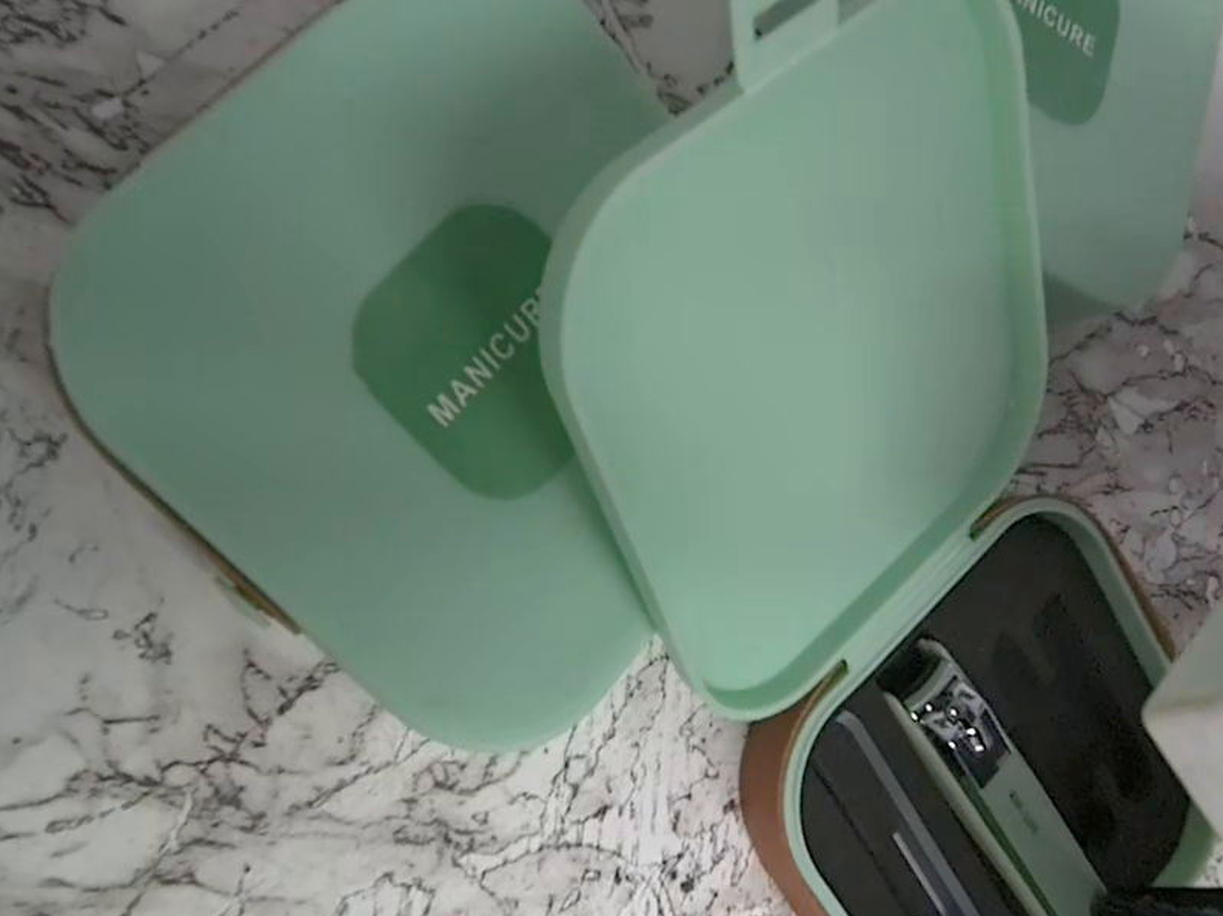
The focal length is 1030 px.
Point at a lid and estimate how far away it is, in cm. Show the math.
Pixel: (797, 333)
Opposite edges: (633, 573), (1016, 31)
Size in pixels = √((1016 − 633)² + (573 − 31)²) = 664 px
Real size ≈ 11.1 cm
Depth = focal length × real size / size in pixels = 1030 × 11.1 / 664 = 17.2 cm
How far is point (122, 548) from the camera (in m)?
0.171
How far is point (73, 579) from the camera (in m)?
0.168
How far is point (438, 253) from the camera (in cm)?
16.8
